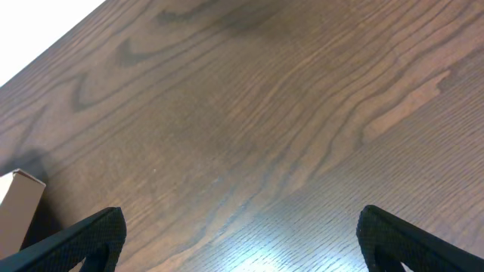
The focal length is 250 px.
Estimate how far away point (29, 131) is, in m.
0.34
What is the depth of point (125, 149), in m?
0.33
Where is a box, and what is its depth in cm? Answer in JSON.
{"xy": [23, 188], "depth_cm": 30.5}
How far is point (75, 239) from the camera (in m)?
0.07
